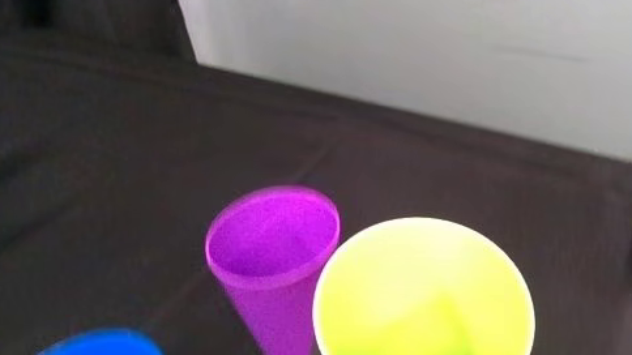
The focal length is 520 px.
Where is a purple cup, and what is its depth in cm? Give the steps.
Pixel: (269, 243)
Endpoints: (251, 331), (283, 187)
Size in pixels = √((283 - 251)² + (331 - 187)²) = 148 px
Actual size ≈ 7.5 cm
Distance from the camera = focal length · actual size / size in pixels = 520 · 7.5 / 148 = 26.4 cm
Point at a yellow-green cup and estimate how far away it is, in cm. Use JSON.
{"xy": [423, 315], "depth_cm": 17.5}
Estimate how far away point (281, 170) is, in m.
0.423
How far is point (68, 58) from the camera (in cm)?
63.7
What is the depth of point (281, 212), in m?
0.272
